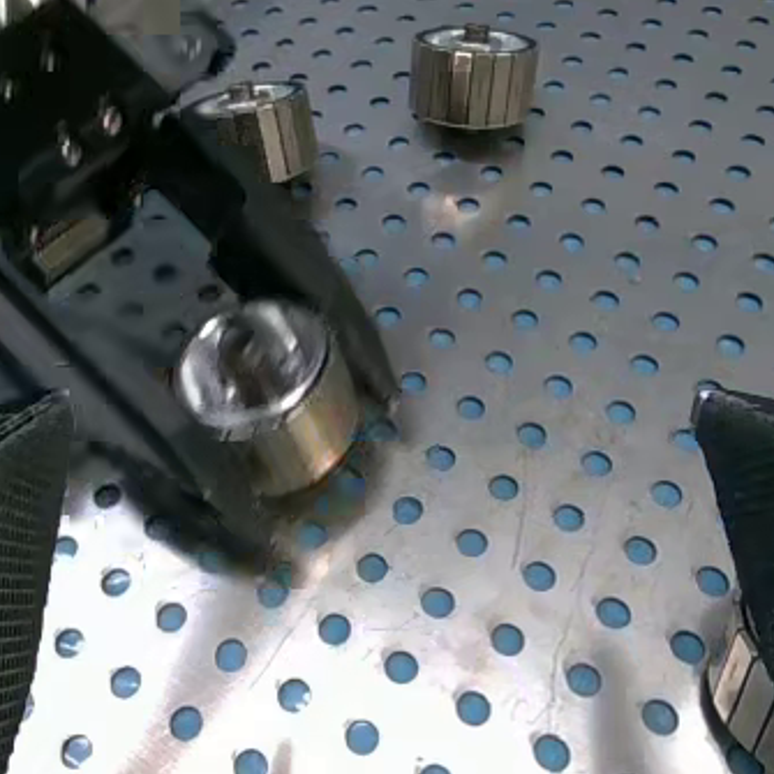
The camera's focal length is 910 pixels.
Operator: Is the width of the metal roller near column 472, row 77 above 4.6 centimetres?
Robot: Nope
